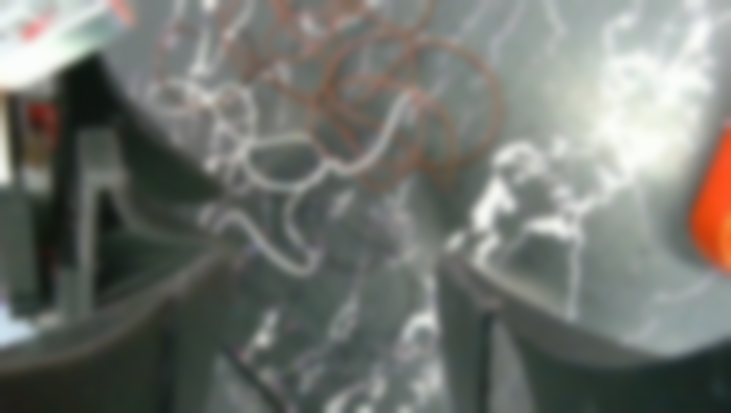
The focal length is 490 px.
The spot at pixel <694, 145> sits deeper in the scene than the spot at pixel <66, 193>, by 4.5 centimeters.
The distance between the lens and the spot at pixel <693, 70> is 21.1 centimeters.
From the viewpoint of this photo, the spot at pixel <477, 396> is 10.0 centimeters away.
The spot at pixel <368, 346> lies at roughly 28.3 centimeters from the camera.
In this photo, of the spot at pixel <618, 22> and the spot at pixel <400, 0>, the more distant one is the spot at pixel <400, 0>.
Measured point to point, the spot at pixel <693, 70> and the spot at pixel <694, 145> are 3.2 centimeters apart.
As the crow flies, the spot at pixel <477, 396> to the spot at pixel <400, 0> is 22.0 centimeters.
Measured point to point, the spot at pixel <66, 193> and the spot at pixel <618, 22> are 24.1 centimeters apart.
